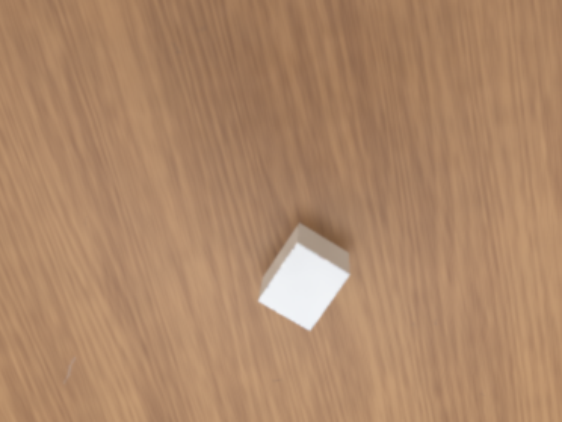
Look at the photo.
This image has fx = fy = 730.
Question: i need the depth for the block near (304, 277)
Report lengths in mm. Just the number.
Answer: 286

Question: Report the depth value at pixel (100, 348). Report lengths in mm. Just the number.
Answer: 329

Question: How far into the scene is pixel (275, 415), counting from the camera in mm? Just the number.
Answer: 335

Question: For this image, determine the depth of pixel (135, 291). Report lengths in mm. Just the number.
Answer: 320

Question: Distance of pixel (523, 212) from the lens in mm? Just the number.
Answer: 299

